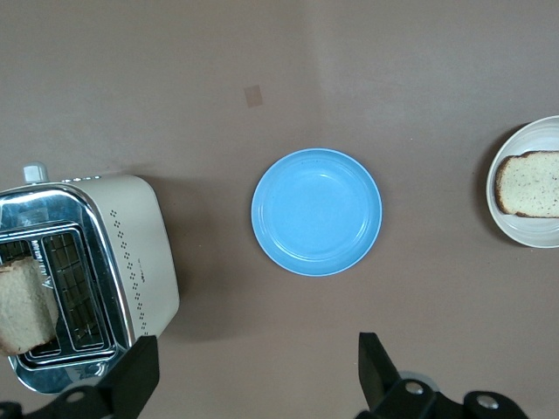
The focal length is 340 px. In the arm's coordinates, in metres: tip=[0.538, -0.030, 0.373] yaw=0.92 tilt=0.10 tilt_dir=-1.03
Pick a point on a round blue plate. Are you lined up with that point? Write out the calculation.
Round blue plate: at (317, 205)
Going straight down, the gripper lands at: (284, 209)
Offset right in the image ≈ 0.051 m
Offset up in the image ≈ 0.005 m
Image right, in the arm's axes = (cos(yaw), sin(yaw)) = (cos(0.92), sin(0.92)) = (0.606, 0.796)
Image up, in the arm's axes = (-sin(yaw), cos(yaw)) = (-0.796, 0.606)
Move = offset right × image right + offset up × image up = 0.051 × (0.606, 0.796) + 0.005 × (-0.796, 0.606) = (0.027, 0.044) m
New position = tip + move = (0.538, -0.030) + (0.027, 0.044) = (0.565, 0.014) m
Length of the move = √(0.027² + 0.044²) = 0.052 m
Lined up (within 0.02 m)? 0.052 ≥ 0.02, so no
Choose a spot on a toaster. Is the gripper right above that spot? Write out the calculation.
Toaster: at (93, 231)
Going straight down, the gripper lands at: (284, 209)
Offset right in the image ≈ -0.203 m
Offset up in the image ≈ 0.009 m (as if seen from straight overhead; perspective puts the point's pixel below the landing spot)
Image right, in the arm's axes = (cos(yaw), sin(yaw)) = (cos(0.92), sin(0.92)) = (0.606, 0.796)
Image up, in the arm's axes = (-sin(yaw), cos(yaw)) = (-0.796, 0.606)
Move = offset right × image right + offset up × image up = -0.203 × (0.606, 0.796) + 0.009 × (-0.796, 0.606) = (-0.130, -0.156) m
New position = tip + move = (0.538, -0.030) + (-0.130, -0.156) = (0.408, -0.186) m
Length of the move = √((-0.130)² + (-0.156)²) = 0.203 m
Lined up (within 0.02 m)? 0.203 ≥ 0.02, so no
